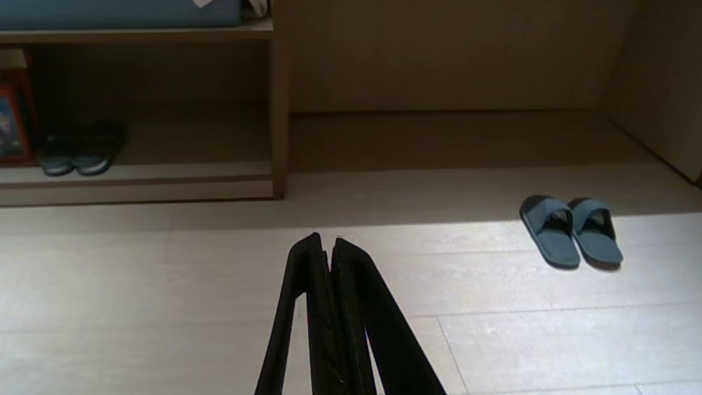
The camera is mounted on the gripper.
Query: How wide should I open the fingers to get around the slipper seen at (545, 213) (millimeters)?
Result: approximately 106 millimeters
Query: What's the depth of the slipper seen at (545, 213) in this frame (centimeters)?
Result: approximately 123.3 centimeters
